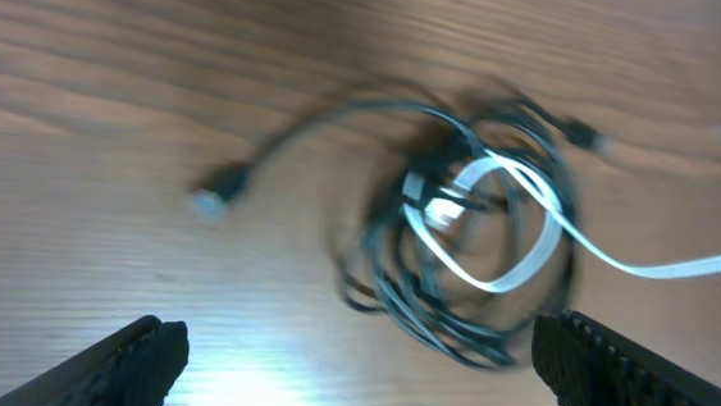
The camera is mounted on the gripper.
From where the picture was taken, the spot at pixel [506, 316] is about 28.6 centimetres away.
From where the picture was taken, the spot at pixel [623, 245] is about 32.1 centimetres away.
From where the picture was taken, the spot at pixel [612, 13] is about 31.5 centimetres away.
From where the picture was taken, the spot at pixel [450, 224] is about 27.0 centimetres away.
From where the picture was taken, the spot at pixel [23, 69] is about 19.5 centimetres away.
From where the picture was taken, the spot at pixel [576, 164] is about 30.5 centimetres away.
